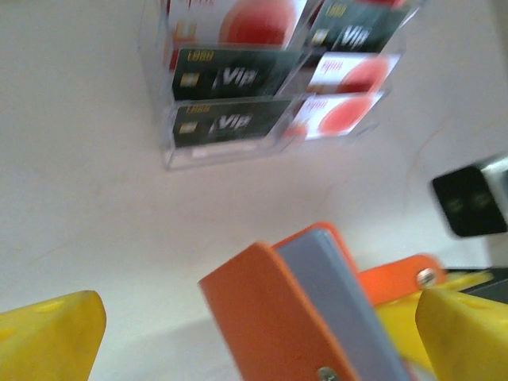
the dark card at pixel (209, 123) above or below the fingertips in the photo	above
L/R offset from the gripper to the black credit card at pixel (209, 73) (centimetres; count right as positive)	-3.1
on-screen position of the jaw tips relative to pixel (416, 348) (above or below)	above
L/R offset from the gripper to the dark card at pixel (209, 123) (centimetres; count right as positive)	-3.4
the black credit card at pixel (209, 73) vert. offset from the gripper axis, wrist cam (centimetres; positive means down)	-5.3
